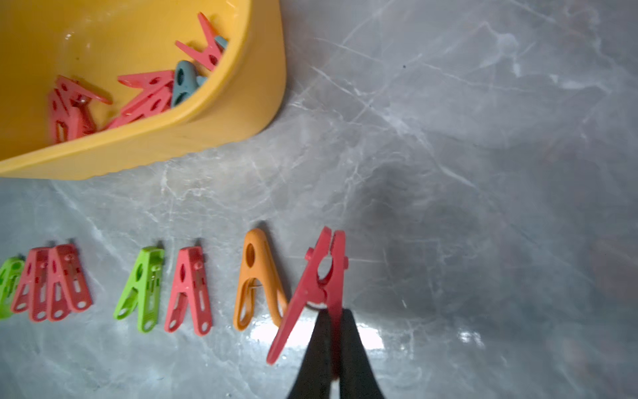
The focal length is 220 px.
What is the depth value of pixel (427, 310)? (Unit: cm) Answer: 12.8cm
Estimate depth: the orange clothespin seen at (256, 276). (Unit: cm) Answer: 13.6cm
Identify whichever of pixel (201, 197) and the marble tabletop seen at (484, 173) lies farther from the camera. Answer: pixel (201, 197)
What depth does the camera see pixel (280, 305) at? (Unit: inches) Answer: 5.6in
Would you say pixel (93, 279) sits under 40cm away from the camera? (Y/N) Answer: Y
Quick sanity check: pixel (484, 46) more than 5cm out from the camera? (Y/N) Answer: Y
